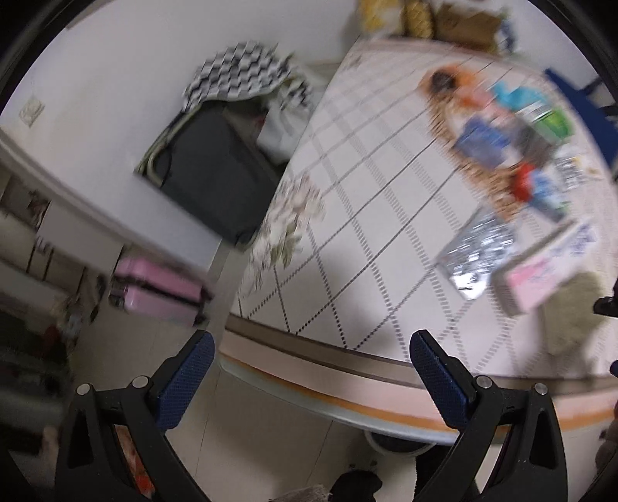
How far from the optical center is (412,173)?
0.26 metres

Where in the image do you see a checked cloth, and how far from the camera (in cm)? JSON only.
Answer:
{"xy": [240, 73], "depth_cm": 69.2}

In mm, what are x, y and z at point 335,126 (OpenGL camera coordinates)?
(39, 213, -328)

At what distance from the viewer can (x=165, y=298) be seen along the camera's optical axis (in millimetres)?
866

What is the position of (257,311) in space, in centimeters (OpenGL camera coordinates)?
(-5.8, -5.3, -25.0)

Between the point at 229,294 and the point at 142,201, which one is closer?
the point at 142,201

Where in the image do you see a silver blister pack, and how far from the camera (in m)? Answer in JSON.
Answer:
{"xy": [475, 255], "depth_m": 0.198}

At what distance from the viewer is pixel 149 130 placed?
631mm

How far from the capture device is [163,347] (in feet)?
3.63

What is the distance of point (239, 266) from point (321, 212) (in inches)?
37.82

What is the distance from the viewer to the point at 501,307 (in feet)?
0.56

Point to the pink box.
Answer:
[541,270]

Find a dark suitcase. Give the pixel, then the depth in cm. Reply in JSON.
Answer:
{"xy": [216, 178], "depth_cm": 85.5}

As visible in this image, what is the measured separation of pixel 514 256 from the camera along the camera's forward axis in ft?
0.59

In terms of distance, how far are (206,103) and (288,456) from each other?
141.7cm

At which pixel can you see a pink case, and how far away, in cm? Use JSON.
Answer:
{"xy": [155, 290], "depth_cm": 82.2}

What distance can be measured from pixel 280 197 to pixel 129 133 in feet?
2.49

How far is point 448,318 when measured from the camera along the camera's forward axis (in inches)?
7.38

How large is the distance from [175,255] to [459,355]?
105.4 centimetres

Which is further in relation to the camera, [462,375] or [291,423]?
[291,423]

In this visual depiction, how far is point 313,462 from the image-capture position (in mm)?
703

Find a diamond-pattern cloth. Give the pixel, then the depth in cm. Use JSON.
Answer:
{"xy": [359, 216], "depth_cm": 25.5}

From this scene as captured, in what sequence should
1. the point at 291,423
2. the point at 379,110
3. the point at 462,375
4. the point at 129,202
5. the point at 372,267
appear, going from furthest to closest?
the point at 291,423 → the point at 129,202 → the point at 379,110 → the point at 372,267 → the point at 462,375
